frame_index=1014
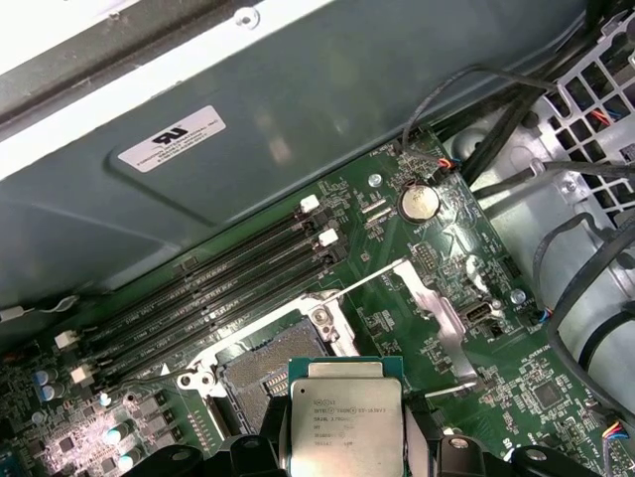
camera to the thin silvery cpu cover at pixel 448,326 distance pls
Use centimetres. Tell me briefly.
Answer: Looks like 21 cm.
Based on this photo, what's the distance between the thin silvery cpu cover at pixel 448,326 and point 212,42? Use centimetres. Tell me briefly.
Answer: roughly 18 cm
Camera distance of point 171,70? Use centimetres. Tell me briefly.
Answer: It's about 8 cm away.
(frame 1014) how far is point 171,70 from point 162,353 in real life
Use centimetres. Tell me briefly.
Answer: approx 18 cm
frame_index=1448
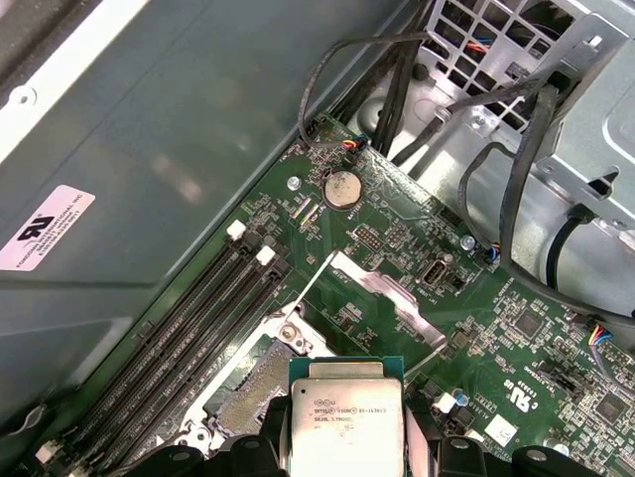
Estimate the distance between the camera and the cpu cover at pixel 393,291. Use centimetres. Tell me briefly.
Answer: It's about 21 cm away.
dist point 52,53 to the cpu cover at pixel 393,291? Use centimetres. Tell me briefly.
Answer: Just about 18 cm.
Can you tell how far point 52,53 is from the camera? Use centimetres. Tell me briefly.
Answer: Roughly 7 cm.
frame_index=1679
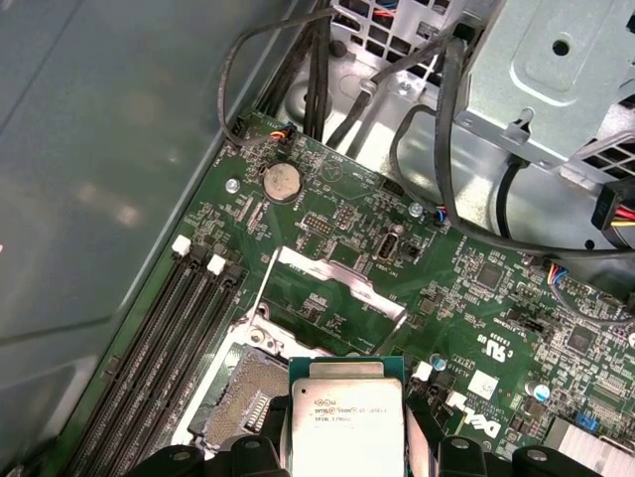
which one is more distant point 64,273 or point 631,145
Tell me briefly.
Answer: Looks like point 631,145.
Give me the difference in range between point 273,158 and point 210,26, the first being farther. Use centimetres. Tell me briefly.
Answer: The gap is 6 cm.
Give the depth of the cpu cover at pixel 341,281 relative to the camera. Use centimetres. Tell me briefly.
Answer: That's 21 cm.
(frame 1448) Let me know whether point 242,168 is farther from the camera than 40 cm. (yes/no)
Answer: No
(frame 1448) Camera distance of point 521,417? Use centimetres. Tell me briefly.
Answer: Estimated at 20 cm.
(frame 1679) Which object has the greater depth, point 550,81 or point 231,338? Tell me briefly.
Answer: I'd go with point 231,338.
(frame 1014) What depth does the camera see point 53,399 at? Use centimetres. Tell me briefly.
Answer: Around 22 cm.
